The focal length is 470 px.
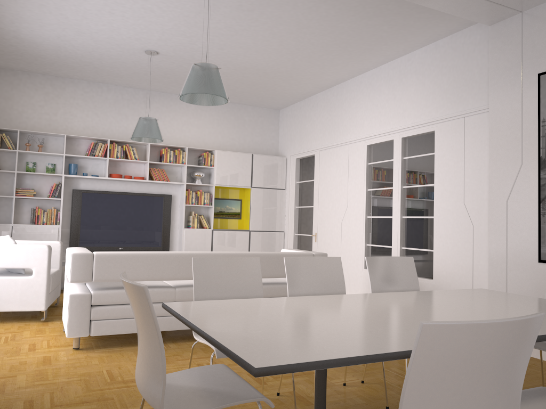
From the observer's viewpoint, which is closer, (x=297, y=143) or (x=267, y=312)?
(x=267, y=312)

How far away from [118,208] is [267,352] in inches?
277

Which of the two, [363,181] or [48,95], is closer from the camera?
[363,181]

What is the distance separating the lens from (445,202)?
5636 millimetres

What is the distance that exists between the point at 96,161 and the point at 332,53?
4377 mm

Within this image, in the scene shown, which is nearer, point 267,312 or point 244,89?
point 267,312

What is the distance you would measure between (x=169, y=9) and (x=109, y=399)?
160 inches

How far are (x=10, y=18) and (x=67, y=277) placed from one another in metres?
3.43

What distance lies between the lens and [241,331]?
1896 millimetres

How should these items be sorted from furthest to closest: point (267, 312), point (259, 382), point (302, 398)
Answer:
1. point (259, 382)
2. point (302, 398)
3. point (267, 312)

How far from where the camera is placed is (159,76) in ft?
25.4

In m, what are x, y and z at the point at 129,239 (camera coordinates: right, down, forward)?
(-2.48, 0.78, 8.18)

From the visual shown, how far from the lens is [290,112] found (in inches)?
369

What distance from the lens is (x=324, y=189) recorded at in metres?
8.07

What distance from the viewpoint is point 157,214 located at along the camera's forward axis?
27.6ft

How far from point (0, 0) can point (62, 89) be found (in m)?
2.87

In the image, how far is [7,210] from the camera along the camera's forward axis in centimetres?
745

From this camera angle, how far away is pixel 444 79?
227 inches

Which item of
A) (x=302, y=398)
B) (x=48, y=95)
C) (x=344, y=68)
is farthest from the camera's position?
(x=48, y=95)

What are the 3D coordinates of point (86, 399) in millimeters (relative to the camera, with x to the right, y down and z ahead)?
(-1186, 1307, 3009)

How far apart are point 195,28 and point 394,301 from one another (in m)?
4.31

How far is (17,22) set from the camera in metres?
5.76

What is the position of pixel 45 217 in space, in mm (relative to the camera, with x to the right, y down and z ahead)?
(-3590, 354, 7463)
